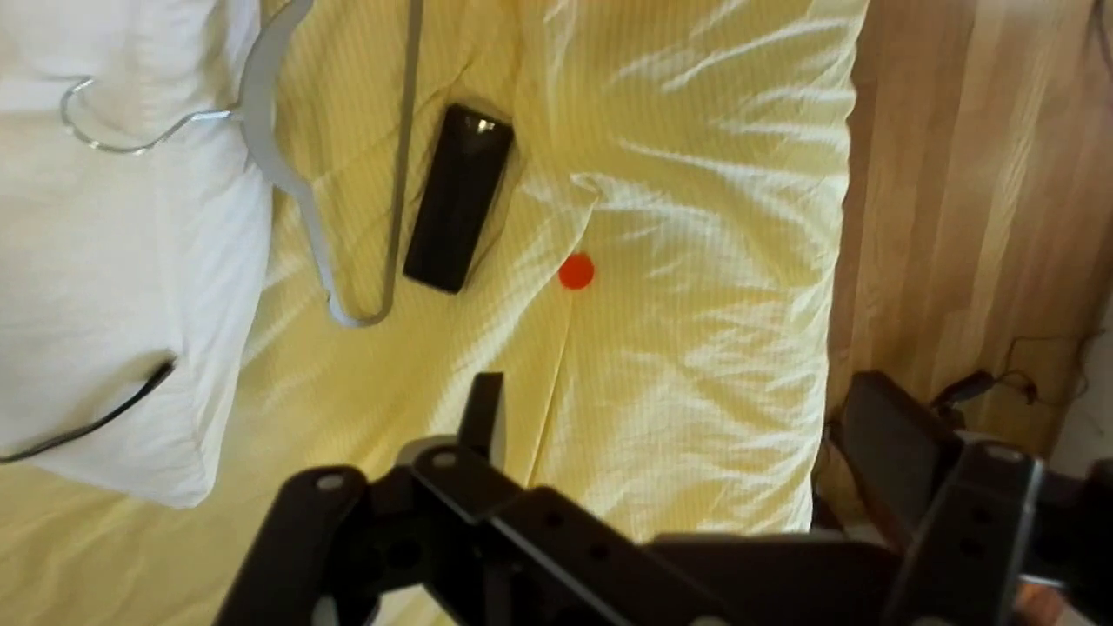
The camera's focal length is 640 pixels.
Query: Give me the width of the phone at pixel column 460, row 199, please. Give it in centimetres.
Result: My estimate is 5.5 cm.
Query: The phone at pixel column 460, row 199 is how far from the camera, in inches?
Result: Its depth is about 20.5 in.
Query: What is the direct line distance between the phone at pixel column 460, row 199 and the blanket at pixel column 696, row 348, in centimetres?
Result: It comes to 26.3 cm.
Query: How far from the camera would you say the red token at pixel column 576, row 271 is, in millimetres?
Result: Its depth is about 571 mm.
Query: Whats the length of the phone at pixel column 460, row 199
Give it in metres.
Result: 0.158 m end to end.
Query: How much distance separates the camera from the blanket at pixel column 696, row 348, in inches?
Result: It's about 24.1 in away.
